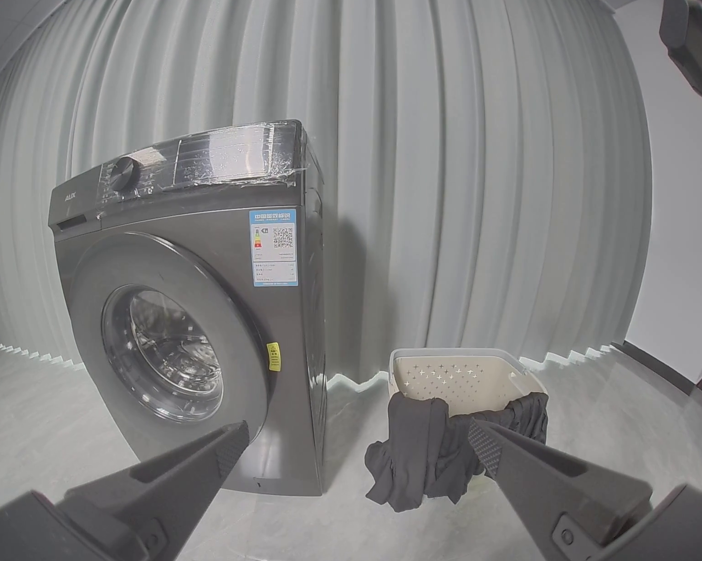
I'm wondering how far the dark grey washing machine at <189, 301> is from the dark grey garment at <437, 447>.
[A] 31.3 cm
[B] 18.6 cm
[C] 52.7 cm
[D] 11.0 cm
C

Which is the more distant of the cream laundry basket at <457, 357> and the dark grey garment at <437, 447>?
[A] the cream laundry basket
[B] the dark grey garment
A

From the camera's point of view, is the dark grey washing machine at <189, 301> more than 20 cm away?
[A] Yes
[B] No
A

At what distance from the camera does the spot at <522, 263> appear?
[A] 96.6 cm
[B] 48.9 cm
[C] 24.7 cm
A

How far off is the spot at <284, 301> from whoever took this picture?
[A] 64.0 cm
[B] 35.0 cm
B

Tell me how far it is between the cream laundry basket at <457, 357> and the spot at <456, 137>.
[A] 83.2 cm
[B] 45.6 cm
A

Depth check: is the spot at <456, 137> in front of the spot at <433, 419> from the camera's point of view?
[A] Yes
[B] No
B

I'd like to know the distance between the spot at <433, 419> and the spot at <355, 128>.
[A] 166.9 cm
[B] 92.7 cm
B

